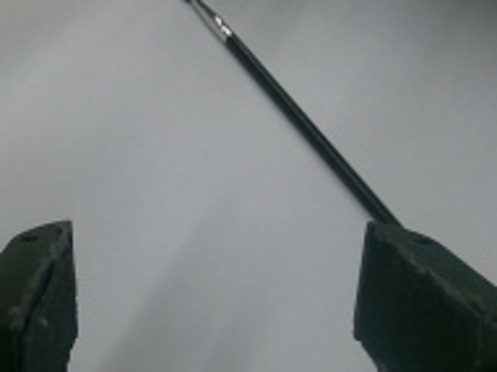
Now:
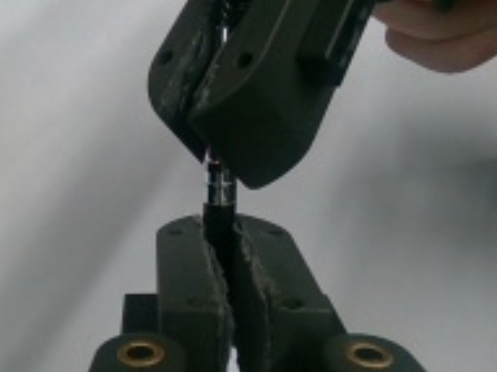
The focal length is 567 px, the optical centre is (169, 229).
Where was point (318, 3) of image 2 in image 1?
moved
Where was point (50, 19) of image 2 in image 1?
out of view
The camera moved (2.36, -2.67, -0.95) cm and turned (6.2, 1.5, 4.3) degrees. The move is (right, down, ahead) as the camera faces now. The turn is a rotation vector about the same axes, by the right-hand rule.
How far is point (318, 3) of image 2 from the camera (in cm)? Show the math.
Match in image 1: it moved, so can't triangulate
Depth ~ 10.4 cm
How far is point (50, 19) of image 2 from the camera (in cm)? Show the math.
Match in image 1: out of view, so can't triangulate
Depth ~ 32.0 cm
